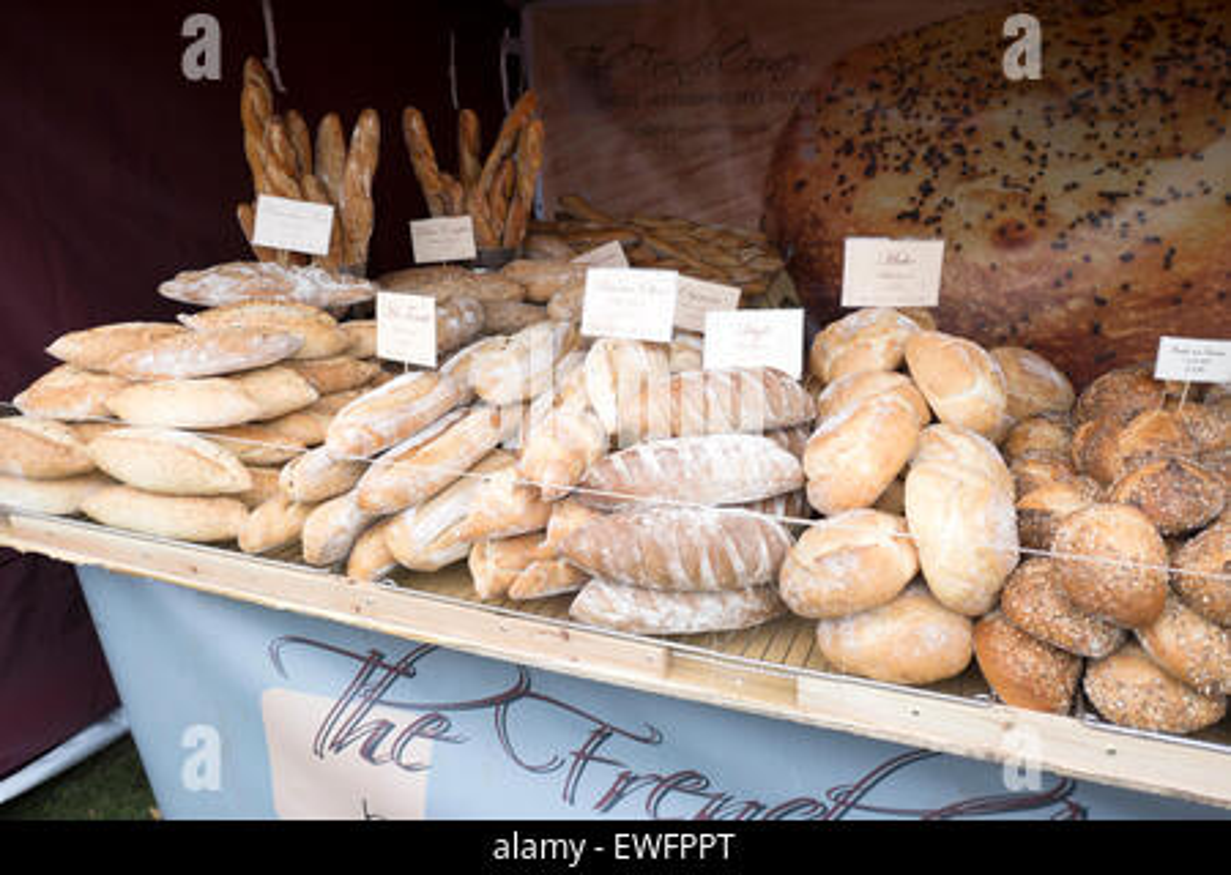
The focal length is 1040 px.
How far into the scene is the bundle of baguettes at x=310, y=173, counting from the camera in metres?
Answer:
1.80 m
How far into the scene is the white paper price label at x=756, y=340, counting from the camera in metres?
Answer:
1.33 m
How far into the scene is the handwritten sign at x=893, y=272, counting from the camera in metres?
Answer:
1.39 m
